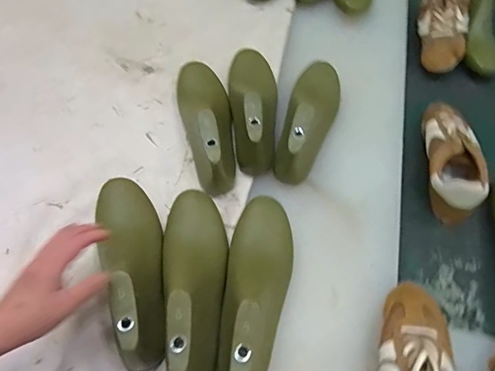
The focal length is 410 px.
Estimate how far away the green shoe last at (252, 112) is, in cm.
65.4
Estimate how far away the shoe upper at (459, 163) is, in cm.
68.5
